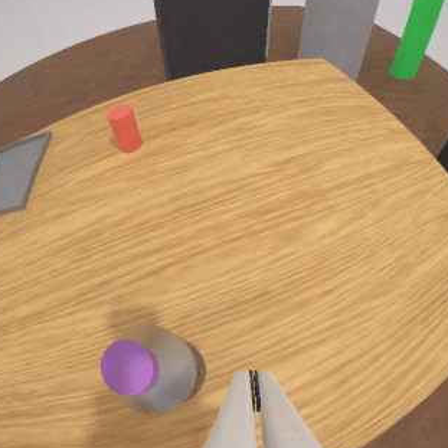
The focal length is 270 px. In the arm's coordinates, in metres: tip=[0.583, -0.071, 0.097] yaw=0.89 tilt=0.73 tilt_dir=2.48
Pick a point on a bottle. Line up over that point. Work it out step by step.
Bottle: at (141, 369)
Going straight down, the gripper lands at: (241, 371)
Error right in the picture ≈ -0.054 m
Error up in the picture ≈ -0.001 m
Picture right, in the arm's axes = (cos(yaw), sin(yaw)) = (cos(0.89), sin(0.89)) = (0.629, 0.777)
Picture up, in the arm's axes = (-sin(yaw), cos(yaw)) = (-0.777, 0.629)
Move = error right × picture right + error up × picture up = -0.054 × (0.629, 0.777) + (-0.001) × (-0.777, 0.629) = (-0.033, -0.043) m
Target = tip + move = (0.583, -0.071) + (-0.033, -0.043) = (0.550, -0.114) m
Distance to move = √((-0.033)² + (-0.043)²) = 0.054 m
Lined up to begin with (within 0.02 m)? 0.054 ≥ 0.02, so no
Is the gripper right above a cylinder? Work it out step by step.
Cylinder: at (126, 128)
Going straight down, the gripper lands at: (241, 371)
Error right in the picture ≈ -0.159 m
Error up in the picture ≈ 0.285 m
Picture right, in the arm's axes = (cos(yaw), sin(yaw)) = (cos(0.89), sin(0.89)) = (0.629, 0.777)
Picture up, in the arm's axes = (-sin(yaw), cos(yaw)) = (-0.777, 0.629)
Move = error right × picture right + error up × picture up = -0.159 × (0.629, 0.777) + 0.285 × (-0.777, 0.629) = (-0.321, 0.056) m
Target = tip + move = (0.583, -0.071) + (-0.321, 0.056) = (0.262, -0.015) m
Distance to move = √((-0.321)² + 0.056²) = 0.326 m
Lined up (within 0.02 m)? 0.326 ≥ 0.02, so no
